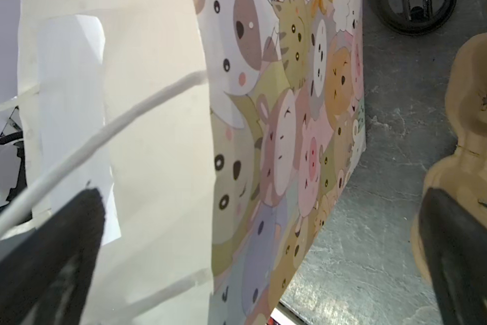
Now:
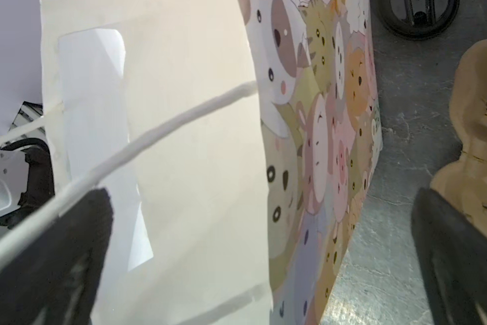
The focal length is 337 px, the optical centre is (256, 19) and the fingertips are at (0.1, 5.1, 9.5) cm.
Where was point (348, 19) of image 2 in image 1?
[334, 17]
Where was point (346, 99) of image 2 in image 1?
[325, 97]
